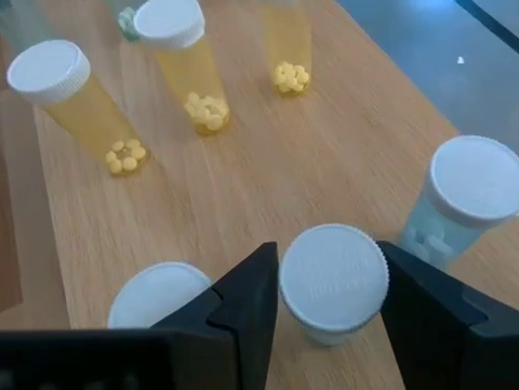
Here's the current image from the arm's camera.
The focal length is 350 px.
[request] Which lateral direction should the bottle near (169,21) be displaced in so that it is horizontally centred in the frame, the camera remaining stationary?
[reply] right
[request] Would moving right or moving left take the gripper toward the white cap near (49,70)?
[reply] left
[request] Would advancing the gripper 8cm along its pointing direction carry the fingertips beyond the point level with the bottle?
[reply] yep
